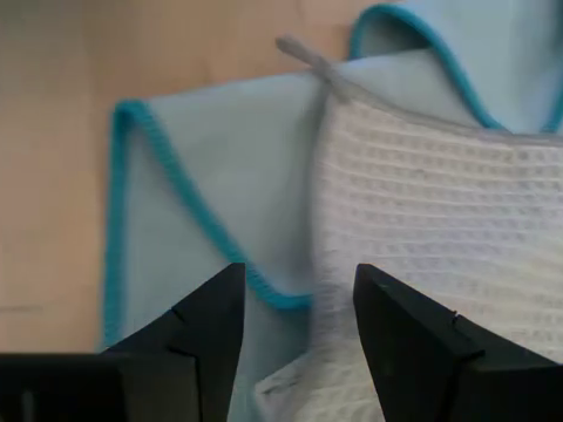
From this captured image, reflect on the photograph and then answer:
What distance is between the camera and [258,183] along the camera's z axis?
0.486 ft

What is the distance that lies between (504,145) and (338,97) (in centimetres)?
8.1

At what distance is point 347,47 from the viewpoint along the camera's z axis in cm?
18.1

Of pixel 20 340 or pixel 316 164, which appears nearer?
pixel 20 340

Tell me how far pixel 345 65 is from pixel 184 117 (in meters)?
0.074

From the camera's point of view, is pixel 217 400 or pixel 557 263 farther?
pixel 557 263

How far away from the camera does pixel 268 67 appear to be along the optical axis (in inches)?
6.53

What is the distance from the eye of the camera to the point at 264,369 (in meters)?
0.130

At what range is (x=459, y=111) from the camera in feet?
0.584

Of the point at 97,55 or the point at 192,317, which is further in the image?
the point at 97,55

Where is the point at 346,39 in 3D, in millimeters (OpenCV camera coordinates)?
(31, -82, 182)

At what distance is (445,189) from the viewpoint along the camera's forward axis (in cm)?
16.4

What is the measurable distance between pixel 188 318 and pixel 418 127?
5.29 inches

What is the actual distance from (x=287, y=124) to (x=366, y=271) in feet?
0.258

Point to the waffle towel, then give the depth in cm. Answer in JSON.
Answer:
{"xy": [453, 223], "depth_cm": 16.1}

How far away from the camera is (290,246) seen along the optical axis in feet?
0.474

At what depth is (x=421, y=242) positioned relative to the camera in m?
0.154

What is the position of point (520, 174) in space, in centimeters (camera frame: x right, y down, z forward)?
(10.8, -1.7, 17.5)
